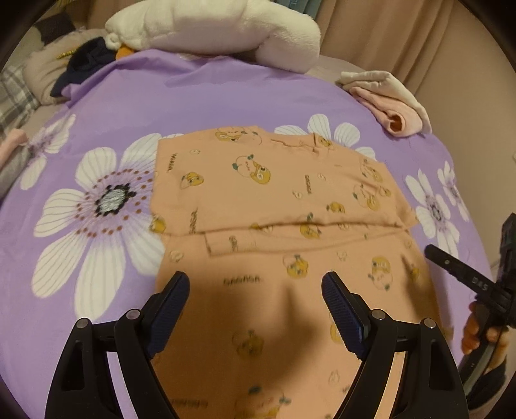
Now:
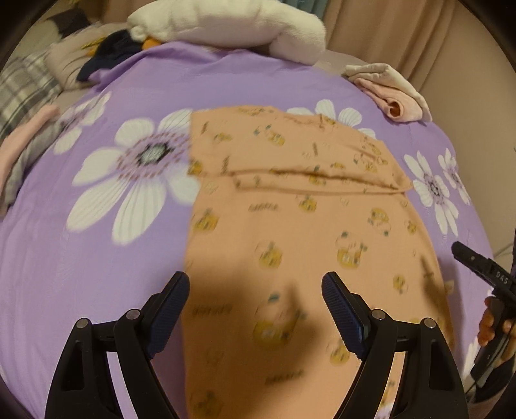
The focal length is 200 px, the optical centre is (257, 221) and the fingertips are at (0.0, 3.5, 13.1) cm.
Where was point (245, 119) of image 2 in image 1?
[223, 147]
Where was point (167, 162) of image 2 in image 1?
[128, 213]
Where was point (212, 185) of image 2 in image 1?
[177, 251]
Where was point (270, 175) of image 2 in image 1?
[250, 232]
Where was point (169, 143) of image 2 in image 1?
[131, 184]
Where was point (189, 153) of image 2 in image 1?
[151, 202]
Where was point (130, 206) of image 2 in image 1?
[89, 273]
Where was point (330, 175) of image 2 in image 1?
[325, 223]
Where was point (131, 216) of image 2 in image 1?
[91, 287]
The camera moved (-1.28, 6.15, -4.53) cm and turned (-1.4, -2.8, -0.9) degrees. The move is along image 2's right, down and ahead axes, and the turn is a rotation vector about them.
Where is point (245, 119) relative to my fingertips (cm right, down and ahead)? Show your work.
Same point in image 1: (223, 147)
Lens distortion: too large to triangulate
Depth by eye ≈ 29.2 cm
Right of the camera ≈ -1.8 cm
Down from the camera ≈ -16.5 cm
From the fingertips = (right, down, depth) - fingertips = (-1.8, -16.5, 29.2) - (0.0, 3.5, 13.1) = (-1.8, -20.0, 16.1) cm
Between the fingers? no
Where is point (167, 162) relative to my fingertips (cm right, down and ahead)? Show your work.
Same point in image 1: (128, 213)
Lens distortion: too large to triangulate
Depth by eye ≈ 23.0 cm
Right of the camera ≈ -11.5 cm
Down from the camera ≈ -7.5 cm
From the fingertips = (right, down, depth) - fingertips = (-11.5, -7.5, 23.0) - (0.0, 3.5, 13.1) = (-11.5, -11.0, 9.9) cm
Between the fingers? no
